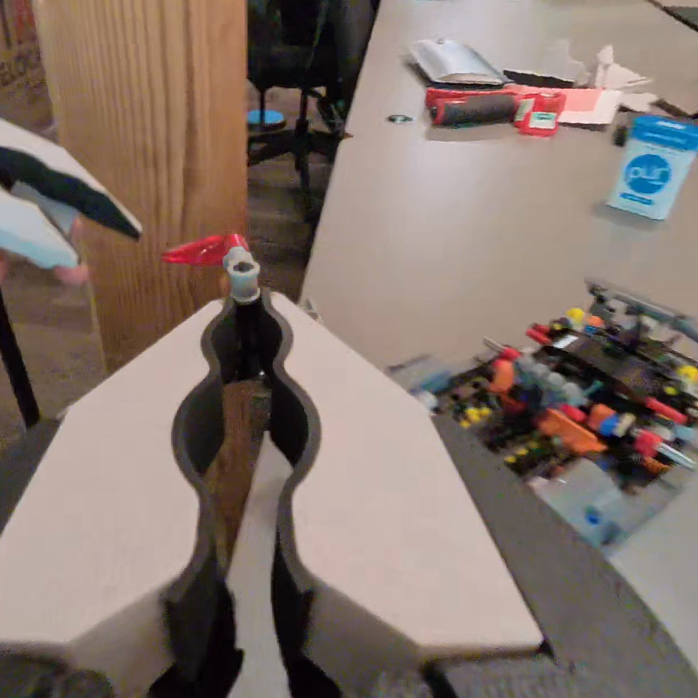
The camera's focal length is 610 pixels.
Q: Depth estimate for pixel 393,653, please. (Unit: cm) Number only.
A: 7
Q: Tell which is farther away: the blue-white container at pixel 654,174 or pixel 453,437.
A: blue-white container at pixel 654,174
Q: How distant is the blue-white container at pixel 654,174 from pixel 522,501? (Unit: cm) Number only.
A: 55
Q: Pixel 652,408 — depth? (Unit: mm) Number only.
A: 335
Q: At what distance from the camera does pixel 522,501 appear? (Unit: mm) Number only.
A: 86
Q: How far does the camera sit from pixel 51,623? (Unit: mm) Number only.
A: 60
